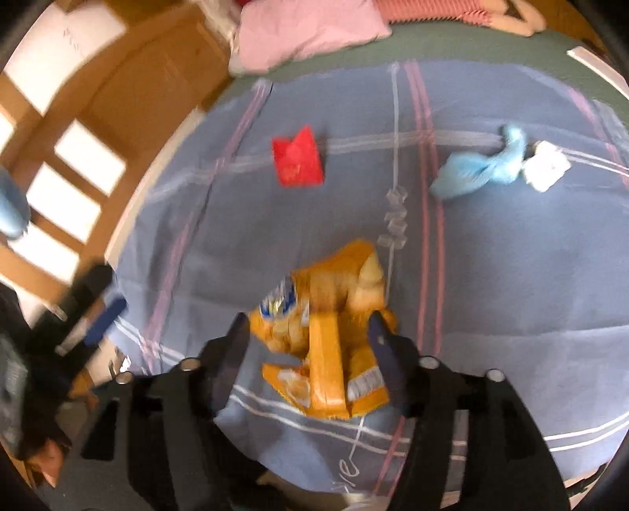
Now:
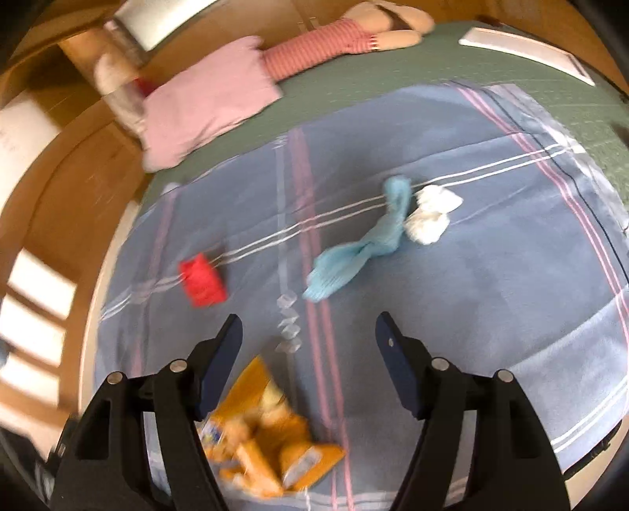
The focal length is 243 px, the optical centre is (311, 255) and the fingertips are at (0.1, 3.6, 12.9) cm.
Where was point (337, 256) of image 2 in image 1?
[465, 163]
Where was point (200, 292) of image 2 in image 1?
[292, 170]
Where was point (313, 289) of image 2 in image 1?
[441, 184]
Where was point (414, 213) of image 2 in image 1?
[531, 159]
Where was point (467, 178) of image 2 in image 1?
[570, 155]
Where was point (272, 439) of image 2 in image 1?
[351, 332]
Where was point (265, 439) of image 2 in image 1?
[345, 326]
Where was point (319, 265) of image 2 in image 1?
[449, 165]
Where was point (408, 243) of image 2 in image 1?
[521, 183]
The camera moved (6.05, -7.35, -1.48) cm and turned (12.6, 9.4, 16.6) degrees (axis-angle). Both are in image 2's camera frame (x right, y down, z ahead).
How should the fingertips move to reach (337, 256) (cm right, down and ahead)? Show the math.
Same point in image 1: (465, 163)
Lens distortion: too large to triangulate
Estimated depth ≈ 23.2 cm
Right of the camera = (x − centre x) × depth ÷ focal length = (337 − 311) × 23.2 ÷ 243 = 2.5 cm
Down from the camera = (y − centre y) × depth ÷ focal length = (256 − 255) × 23.2 ÷ 243 = 0.1 cm
Offset = (right, down, depth) − fingertips = (2.5, 0.1, 23.2) − (0.1, 3.6, 12.9) = (2.4, -3.5, 10.3) cm
If I closed now, would that point be between the fingertips? no
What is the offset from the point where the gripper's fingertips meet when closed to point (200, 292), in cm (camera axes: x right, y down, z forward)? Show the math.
Same point in image 1: (292, 170)
Lens distortion: too large to triangulate
Estimated depth ≈ 29.8 cm
Right of the camera ≈ -14.8 cm
Down from the camera ≈ 4.9 cm
Offset = (right, down, depth) − fingertips = (-14.8, 4.9, 29.8) − (0.1, 3.6, 12.9) = (-14.9, 1.3, 16.9) cm
If I closed now, would that point be between the fingertips? no
